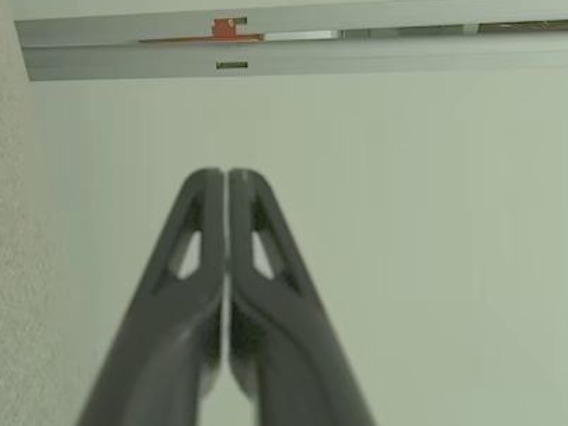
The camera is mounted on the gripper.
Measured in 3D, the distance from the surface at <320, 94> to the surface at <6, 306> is 49.6 cm.
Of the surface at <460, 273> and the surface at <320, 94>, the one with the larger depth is the surface at <460, 273>.
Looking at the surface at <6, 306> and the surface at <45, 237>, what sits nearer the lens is the surface at <6, 306>.
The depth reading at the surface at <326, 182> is 85.2 cm.
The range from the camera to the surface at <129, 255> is 90.3 cm.
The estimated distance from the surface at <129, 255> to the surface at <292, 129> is 28.4 cm.
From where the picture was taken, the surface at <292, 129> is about 80.2 cm away.
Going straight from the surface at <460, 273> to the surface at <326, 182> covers 23.7 cm.
